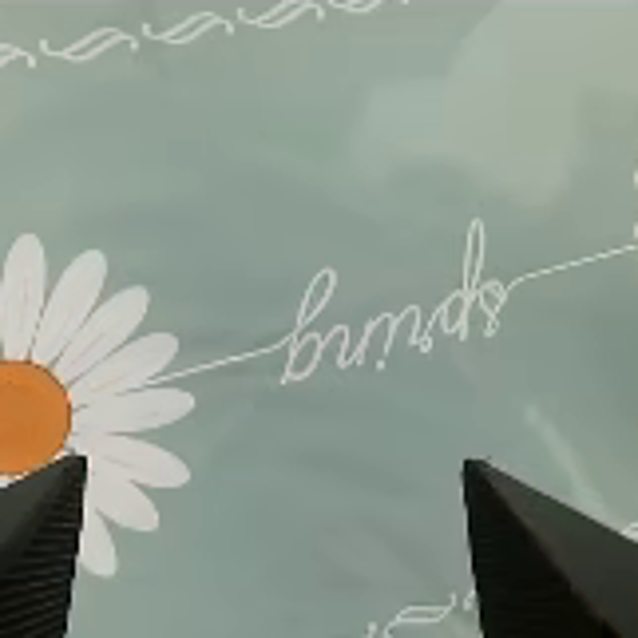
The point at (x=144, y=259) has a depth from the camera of 32.6 centimetres.
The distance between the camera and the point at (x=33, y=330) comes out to 31.3 centimetres.
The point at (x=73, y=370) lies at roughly 31.7 centimetres from the camera.
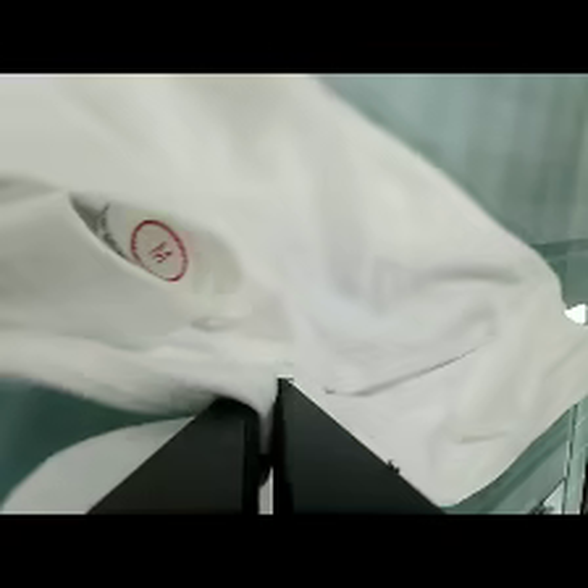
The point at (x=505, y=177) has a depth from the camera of 52.6 centimetres.
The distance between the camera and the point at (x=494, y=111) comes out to 49.4 centimetres.
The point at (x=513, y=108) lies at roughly 51.9 centimetres from the camera.
